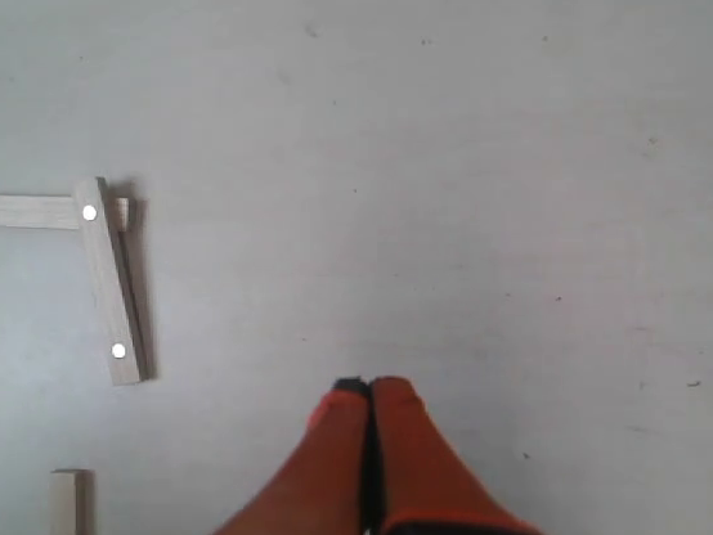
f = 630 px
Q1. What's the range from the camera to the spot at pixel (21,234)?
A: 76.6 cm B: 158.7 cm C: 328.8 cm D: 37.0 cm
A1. D

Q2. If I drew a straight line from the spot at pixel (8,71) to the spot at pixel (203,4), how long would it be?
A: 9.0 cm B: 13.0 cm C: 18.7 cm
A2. B

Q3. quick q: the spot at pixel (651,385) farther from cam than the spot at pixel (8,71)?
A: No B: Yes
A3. A

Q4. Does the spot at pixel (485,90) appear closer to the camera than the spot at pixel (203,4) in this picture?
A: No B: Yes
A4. B

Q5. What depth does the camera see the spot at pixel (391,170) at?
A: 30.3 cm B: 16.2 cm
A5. A

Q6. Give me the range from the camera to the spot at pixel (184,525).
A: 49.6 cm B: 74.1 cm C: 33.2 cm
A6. C

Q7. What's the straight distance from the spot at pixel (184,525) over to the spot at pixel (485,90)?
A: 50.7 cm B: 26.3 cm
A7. B

